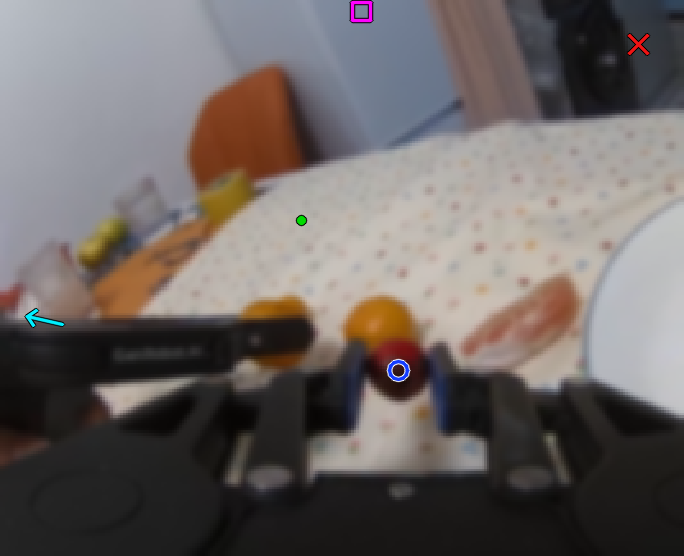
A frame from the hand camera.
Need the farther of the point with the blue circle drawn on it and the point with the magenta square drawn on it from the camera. point with the magenta square drawn on it
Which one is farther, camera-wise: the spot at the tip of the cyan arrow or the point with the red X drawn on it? point with the red X drawn on it
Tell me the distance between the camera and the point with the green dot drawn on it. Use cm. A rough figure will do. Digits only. 48
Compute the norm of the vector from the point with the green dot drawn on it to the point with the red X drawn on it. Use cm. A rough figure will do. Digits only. 203
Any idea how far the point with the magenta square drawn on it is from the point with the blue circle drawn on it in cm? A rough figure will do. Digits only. 103
